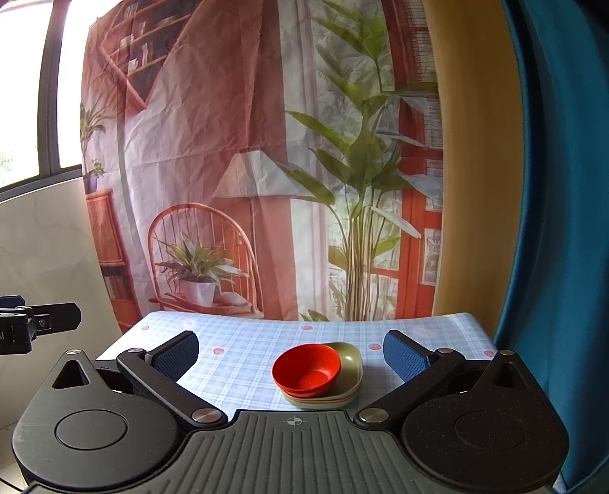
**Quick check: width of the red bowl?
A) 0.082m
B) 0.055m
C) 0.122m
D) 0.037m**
C

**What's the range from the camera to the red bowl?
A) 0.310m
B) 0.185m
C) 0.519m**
C

